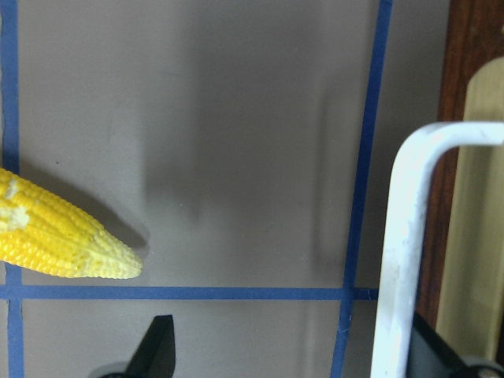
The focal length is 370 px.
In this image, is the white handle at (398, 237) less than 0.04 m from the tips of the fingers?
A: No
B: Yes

A: No

